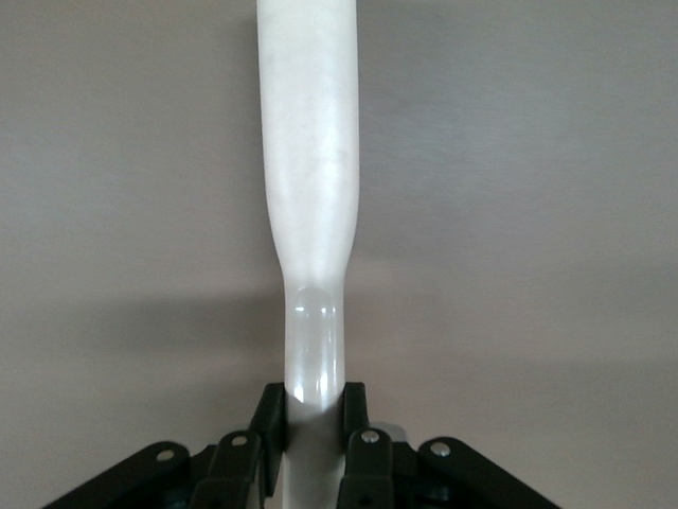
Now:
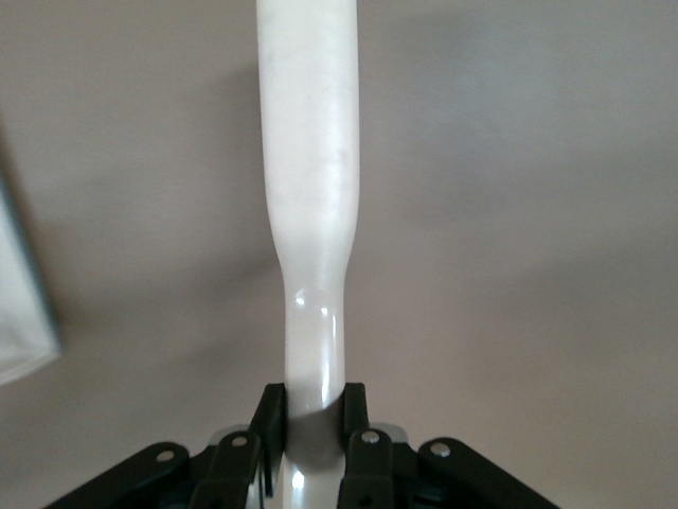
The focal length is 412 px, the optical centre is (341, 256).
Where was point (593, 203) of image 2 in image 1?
[241, 124]
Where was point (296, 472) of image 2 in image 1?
moved
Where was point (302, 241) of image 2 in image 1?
moved
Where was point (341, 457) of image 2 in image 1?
moved
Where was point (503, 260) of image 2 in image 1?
[114, 180]
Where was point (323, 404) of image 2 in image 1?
moved
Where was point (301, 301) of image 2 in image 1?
moved
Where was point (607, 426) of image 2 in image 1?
hidden
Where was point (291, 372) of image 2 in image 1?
moved
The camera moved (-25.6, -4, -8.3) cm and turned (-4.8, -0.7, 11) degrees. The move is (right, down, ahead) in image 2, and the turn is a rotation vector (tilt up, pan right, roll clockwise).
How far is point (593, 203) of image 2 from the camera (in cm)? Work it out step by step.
Match in image 1: (241, 124)
Lens distortion: small
Corrected for the turn = (241, 124) rotated by (4.8, 0.7, -11) degrees = (216, 107)
Disparity in x = 216 − 593 = -377 px
Pixels from centre = 216 − 341 = -125 px
Depth = (focal length × move right − pixels from centre × move ahead) / disparity = (412 × (-25.6) − (-125) × (-8.3)) / (-377) = (-10547.2 − 1037.5) / (-377) = -11584.7 / (-377) = 30.7 cm
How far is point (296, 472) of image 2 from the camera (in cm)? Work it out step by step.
Match in image 1: it moved, so can't triangulate
Depth ≈ 15.1 cm
